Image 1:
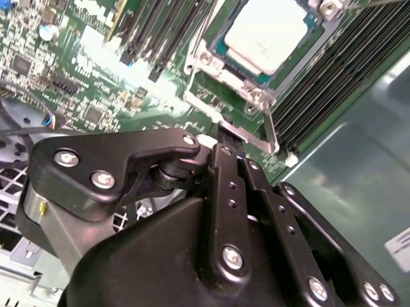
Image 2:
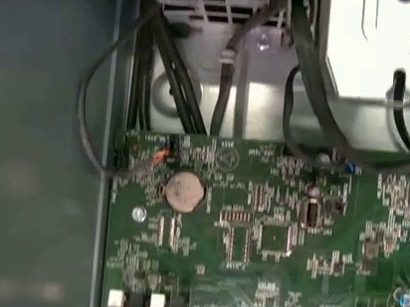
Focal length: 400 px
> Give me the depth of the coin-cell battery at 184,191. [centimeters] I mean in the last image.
Approx. 20.4 cm.
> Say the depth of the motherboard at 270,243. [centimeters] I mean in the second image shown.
Approx. 20.4 cm.
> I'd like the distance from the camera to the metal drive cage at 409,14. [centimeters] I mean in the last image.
Approx. 12.2 cm.
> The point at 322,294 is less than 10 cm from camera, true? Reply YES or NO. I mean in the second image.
NO.
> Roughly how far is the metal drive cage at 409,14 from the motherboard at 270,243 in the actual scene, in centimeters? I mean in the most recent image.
Approx. 12.7 cm.
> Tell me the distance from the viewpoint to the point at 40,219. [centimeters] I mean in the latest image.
Approx. 15.4 cm.
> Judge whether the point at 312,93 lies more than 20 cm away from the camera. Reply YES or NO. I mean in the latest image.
NO.
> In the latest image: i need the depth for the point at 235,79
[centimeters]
Approx. 22.5 cm.
